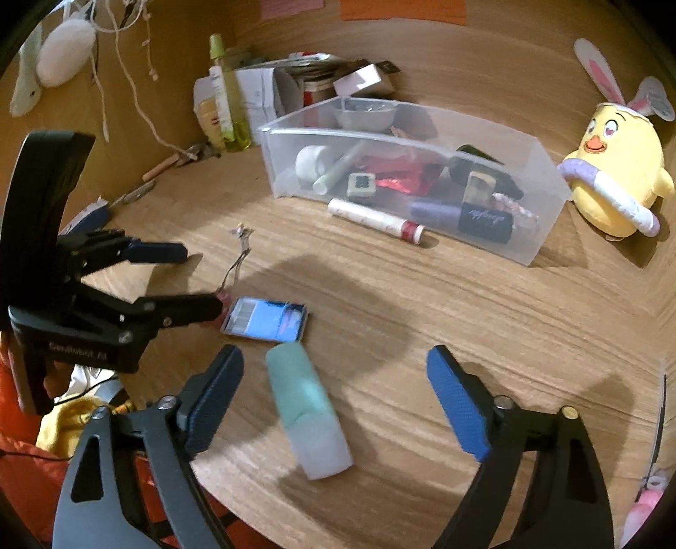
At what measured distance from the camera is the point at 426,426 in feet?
0.356

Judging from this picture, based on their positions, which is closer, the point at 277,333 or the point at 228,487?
the point at 228,487

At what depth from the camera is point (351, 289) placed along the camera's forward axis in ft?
0.562

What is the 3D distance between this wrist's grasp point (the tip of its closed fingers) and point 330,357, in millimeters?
12

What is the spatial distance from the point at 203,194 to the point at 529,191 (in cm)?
33.9

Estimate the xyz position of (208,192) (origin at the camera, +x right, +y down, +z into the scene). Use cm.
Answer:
(-15.6, -11.1, 28.9)

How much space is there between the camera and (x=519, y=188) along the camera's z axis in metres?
0.133

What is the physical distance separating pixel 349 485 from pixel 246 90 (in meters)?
0.468

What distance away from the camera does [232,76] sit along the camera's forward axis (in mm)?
290

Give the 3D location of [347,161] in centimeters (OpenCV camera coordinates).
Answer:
(1.1, -9.4, 19.2)

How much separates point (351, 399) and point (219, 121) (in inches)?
17.79

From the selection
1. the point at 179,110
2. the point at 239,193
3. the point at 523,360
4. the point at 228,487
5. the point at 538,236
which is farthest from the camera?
the point at 179,110

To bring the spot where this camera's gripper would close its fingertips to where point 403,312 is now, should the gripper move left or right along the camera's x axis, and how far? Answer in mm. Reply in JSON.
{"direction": "right", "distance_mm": 42}

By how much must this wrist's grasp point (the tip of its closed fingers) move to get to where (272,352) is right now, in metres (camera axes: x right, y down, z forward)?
(-0.033, 0.002, 0.002)

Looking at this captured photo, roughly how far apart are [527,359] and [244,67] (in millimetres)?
533

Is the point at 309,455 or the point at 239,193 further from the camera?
the point at 239,193

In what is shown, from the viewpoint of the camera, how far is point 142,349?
94 mm

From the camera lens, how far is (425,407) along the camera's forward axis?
115 millimetres

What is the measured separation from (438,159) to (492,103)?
279mm

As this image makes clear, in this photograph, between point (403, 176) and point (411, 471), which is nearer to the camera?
point (411, 471)

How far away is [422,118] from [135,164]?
473 millimetres

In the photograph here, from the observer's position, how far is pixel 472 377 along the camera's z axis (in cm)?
8.0

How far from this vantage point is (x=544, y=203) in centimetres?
12.8

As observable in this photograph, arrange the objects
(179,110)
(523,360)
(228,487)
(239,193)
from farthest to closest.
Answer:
1. (179,110)
2. (239,193)
3. (523,360)
4. (228,487)

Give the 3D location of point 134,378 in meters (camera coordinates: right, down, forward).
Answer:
(-0.136, 0.067, 0.130)

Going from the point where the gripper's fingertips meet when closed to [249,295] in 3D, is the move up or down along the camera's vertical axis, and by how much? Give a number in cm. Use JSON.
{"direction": "up", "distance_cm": 2.6}

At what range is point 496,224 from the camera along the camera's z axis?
16.4 centimetres
